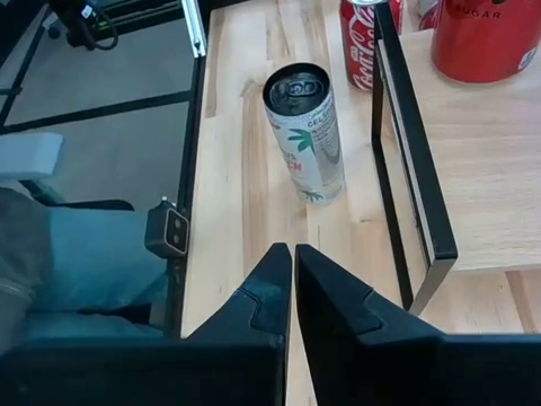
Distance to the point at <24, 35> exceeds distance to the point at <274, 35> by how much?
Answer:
The point at <24, 35> is farther from the camera than the point at <274, 35> by 6.3 ft.
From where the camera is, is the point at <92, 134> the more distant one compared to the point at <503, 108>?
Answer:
Yes.
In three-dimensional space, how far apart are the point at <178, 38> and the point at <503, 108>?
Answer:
The distance from the point at <178, 38> to the point at <503, 108> is 6.8 ft.
